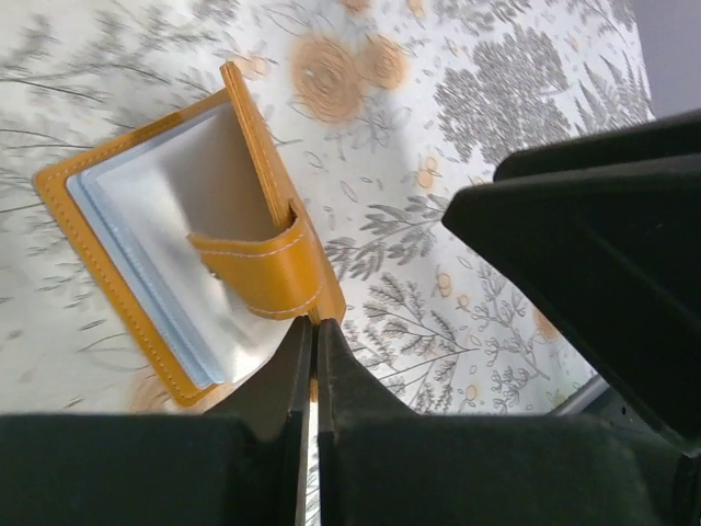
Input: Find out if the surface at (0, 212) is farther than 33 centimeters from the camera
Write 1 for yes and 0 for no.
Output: 0
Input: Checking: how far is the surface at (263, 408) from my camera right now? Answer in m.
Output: Its depth is about 0.078 meters.
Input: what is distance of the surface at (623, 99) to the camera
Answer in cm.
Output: I'd estimate 42.4 centimeters.
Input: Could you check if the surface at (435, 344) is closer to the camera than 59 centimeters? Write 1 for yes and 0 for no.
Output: 1
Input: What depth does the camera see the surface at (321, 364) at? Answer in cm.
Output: 10.3 centimeters or so.
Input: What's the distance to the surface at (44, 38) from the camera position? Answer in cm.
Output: 16.6 centimeters from the camera.
